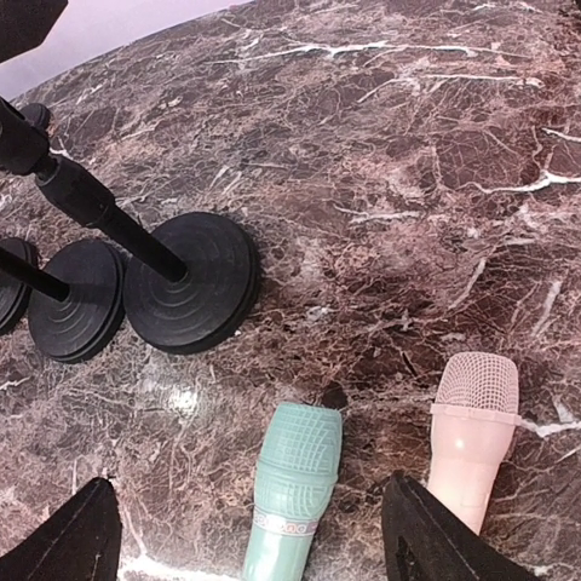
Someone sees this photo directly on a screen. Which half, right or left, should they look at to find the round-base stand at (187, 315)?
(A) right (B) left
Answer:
B
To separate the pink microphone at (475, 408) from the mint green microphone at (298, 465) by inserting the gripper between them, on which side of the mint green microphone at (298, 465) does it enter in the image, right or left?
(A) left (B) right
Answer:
B
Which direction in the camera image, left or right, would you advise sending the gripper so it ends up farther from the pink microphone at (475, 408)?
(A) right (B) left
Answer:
B
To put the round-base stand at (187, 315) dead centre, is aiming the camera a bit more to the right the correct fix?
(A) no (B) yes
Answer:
A
